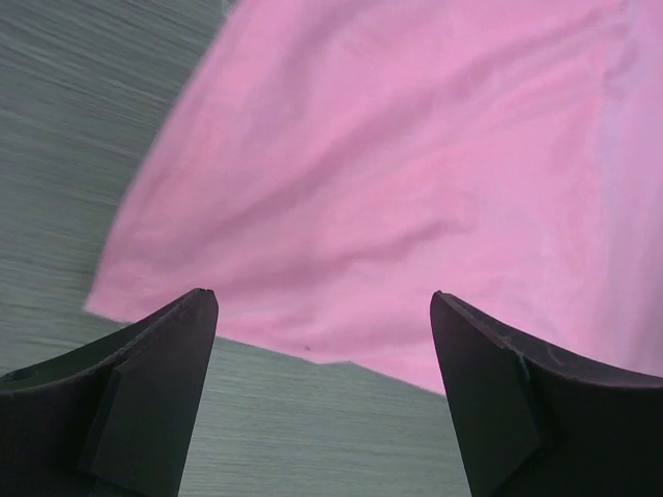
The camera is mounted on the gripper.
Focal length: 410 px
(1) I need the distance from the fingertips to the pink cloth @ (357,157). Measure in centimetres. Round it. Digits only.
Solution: 15
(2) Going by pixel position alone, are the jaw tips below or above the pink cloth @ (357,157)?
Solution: below
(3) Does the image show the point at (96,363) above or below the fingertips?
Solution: below
